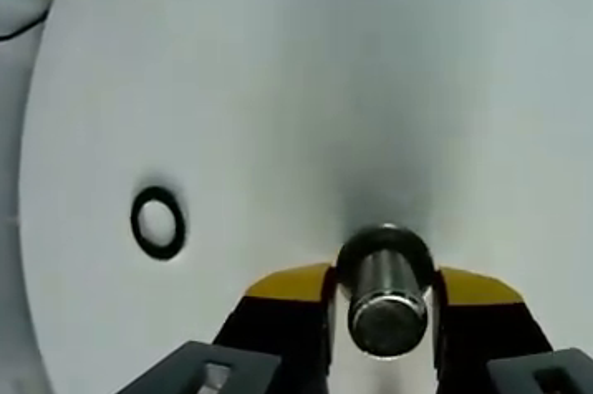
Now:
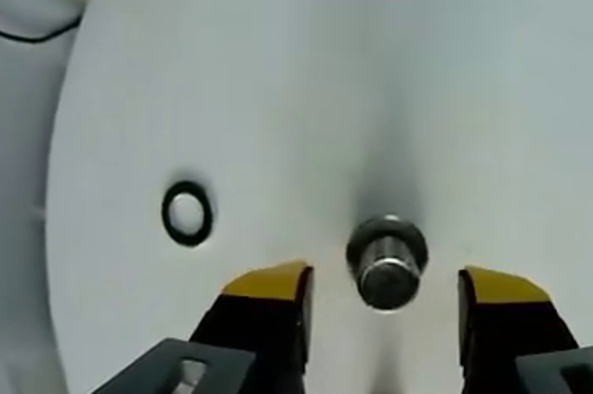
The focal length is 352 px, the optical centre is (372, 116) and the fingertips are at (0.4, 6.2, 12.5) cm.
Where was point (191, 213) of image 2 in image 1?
[162, 222]
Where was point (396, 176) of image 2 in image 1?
[389, 178]
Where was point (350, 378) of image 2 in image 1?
out of view
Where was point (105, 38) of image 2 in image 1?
[74, 33]
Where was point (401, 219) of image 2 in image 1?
[399, 227]
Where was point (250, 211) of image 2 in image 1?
[226, 220]
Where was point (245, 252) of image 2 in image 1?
[223, 264]
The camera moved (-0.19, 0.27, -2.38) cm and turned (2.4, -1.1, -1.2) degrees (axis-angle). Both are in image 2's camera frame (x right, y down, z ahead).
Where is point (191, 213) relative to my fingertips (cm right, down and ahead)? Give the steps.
Match in image 1: (162, 222)
Lens distortion: too large to triangulate
Depth by eye ≈ 16.3 cm
Right of the camera ≈ -9.5 cm
Down from the camera ≈ 5.1 cm
Offset = (right, down, depth) - fingertips = (-9.5, 5.1, 16.3) - (0.4, 6.2, 12.5) = (-9.9, -1.1, 3.8) cm
Would the fingertips close on that exact spot? no
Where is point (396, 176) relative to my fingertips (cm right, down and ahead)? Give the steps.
Match in image 1: (389, 178)
Lens distortion: small
Corrected for the turn = (389, 178) rotated by (-2.4, 1.1, 1.2) degrees = (394, 194)
Parallax in y = 194 - 176 = 18 px
Pixels from centre = 194 - 116 = 78 px
Depth = (focal length * move down - pixels from centre * move ahead) / parallax = (352 * 0.27 - 78 * (-2.38)) / 18 = (95.04 - (-185.64)) / 18 = 280.68 / 18 = 15.6 cm
Right of the camera = (x - centre x) * depth / focal length = (396 - 372) * 15.6 / 352 = 1.1 cm
Down from the camera = (y - centre y) * depth / focal length = (176 - 116) * 15.6 / 352 = 2.7 cm
Offset = (right, down, depth) - fingertips = (1.1, 2.7, 15.6) - (0.4, 6.2, 12.5) = (0.7, -3.5, 3.1) cm
Would the fingertips close on that exact spot? no
